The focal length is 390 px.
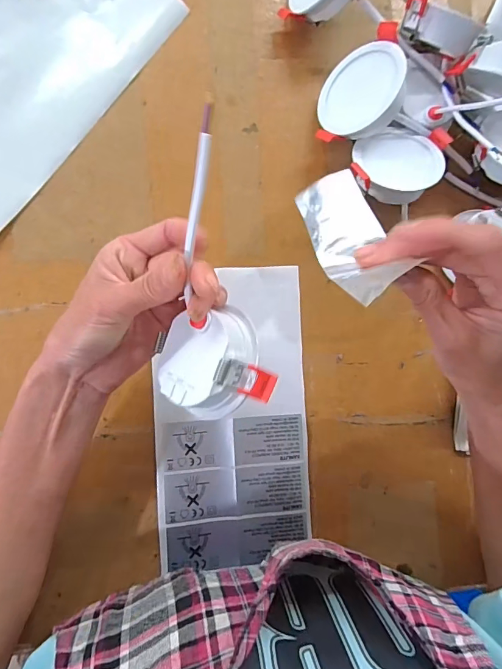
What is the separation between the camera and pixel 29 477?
0.251 m

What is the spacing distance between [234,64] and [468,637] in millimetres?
432

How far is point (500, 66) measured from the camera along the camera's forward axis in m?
0.303

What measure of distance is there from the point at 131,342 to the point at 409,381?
0.244m

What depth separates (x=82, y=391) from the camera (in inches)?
9.82

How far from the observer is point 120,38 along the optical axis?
0.323 meters

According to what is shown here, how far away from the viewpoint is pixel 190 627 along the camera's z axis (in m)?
0.207

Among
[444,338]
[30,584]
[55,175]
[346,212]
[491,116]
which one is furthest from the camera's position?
[491,116]

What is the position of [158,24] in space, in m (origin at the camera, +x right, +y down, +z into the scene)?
(-0.077, -0.259, 0.328)

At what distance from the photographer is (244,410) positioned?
0.335 m

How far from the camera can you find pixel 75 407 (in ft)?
0.828

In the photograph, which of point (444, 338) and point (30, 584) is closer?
point (444, 338)

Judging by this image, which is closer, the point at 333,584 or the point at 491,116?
the point at 333,584

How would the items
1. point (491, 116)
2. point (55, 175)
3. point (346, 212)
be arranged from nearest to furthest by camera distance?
point (346, 212) → point (55, 175) → point (491, 116)

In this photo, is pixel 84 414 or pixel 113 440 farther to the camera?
pixel 113 440

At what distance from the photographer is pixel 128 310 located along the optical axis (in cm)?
22.3

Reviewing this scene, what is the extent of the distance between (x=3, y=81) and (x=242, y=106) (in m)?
0.192

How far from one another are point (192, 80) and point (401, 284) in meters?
0.256

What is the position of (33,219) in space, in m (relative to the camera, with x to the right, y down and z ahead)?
(-0.175, -0.092, 0.316)

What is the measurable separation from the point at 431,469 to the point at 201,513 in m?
0.210

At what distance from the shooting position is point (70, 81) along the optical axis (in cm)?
31.9

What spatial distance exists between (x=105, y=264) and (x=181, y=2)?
0.846 feet

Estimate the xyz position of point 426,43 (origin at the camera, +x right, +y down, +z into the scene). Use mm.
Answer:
(142, -235, 318)
